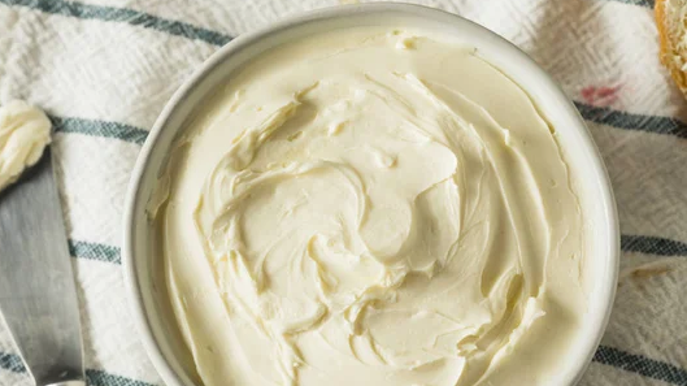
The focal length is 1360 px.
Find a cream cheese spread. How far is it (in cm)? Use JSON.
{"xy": [370, 247], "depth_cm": 31.8}
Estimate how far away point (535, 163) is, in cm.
32.8
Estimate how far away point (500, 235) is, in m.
0.323
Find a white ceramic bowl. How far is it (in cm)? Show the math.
Location: (151, 260)
Edge pixels: (131, 295), (603, 174)
Size in pixels = sqrt((603 - 131)^2 + (295 - 174)^2) = 487 px
Real size ≈ 11.9 cm
Depth = focal length * real size / size in pixels = 1360 * 11.9 / 487 = 33.2 cm
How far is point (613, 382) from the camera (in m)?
0.382
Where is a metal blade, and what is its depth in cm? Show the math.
Location: (33, 272)
Edge pixels: (12, 186), (53, 381)
Size in pixels = sqrt((53 - 12)^2 + (381 - 186)^2) = 199 px
Real size ≈ 5.6 cm
Depth = focal length * real size / size in pixels = 1360 * 5.6 / 199 = 38.3 cm
